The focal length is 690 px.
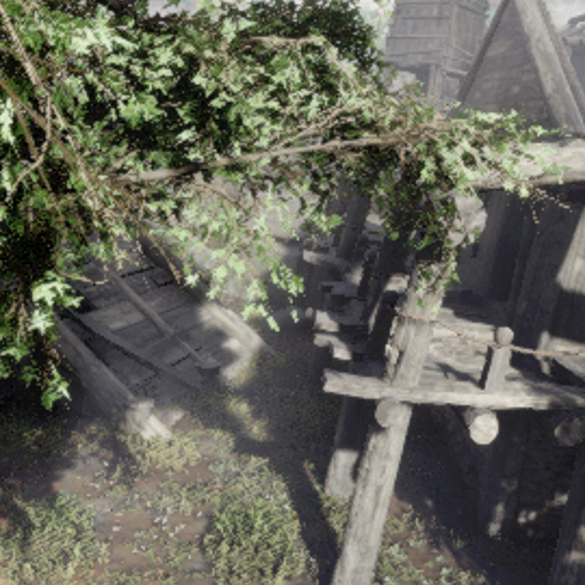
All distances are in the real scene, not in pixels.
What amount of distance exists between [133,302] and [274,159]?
10.5 m

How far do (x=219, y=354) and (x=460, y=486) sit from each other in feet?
20.2

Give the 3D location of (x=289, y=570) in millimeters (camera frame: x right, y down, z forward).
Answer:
(-54, 3408, 9546)

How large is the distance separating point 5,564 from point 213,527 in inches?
105

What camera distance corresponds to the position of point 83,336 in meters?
13.4

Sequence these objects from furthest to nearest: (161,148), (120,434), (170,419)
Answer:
1. (170,419)
2. (120,434)
3. (161,148)

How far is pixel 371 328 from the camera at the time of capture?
10.4m

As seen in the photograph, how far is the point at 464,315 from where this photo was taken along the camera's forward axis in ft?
39.3

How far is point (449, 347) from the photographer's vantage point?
1023 cm

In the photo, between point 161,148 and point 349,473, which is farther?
point 349,473

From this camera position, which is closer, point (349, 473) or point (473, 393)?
point (473, 393)

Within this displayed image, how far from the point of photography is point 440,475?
1220cm

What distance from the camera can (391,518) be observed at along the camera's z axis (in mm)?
10954

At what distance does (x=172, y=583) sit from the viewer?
29.5ft

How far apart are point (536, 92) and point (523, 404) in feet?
19.9

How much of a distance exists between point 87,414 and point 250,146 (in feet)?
29.4

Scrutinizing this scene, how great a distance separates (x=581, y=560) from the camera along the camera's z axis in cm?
837

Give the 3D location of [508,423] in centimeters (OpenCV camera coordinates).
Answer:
(305, 176, 1039)

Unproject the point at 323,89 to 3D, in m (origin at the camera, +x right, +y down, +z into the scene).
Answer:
(0.26, -1.72, 5.62)

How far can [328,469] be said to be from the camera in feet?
37.0

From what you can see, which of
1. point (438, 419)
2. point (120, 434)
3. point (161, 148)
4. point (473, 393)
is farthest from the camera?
point (438, 419)

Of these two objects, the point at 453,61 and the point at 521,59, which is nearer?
the point at 521,59

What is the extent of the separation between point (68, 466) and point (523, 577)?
265 inches
